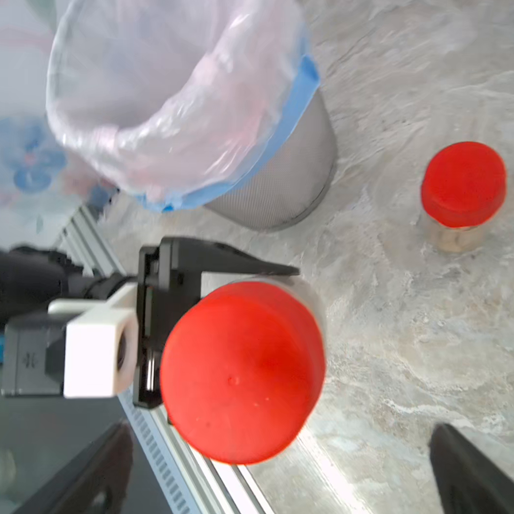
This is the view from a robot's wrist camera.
> What's the depth of the red lid located at <242, 369> in this frame?
The depth at the red lid located at <242, 369> is 12.4 cm.
> I'm curious how wide the red lid located at <242, 369> is.
From the image, the width of the red lid located at <242, 369> is estimated at 6.0 cm.
